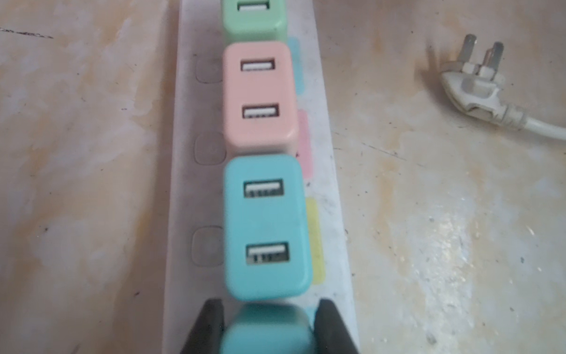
### What is the distance between the camera and the white power strip at (197, 115)? Use a full sentence.
The white power strip at (197, 115) sits 0.15 metres from the camera.

### What is the distance between the camera and the teal adapter at (265, 226)? Use a full sentence.
In this image, the depth of the teal adapter at (265, 226) is roughly 0.10 metres.

### please estimate depth for the surface at (58, 151)
Use a full sentence.
The depth of the surface at (58, 151) is 0.17 metres.

### From this vantage point, how far off is the teal plug at (265, 348)? Use a full sentence.
Measured from the camera, the teal plug at (265, 348) is 0.08 metres away.

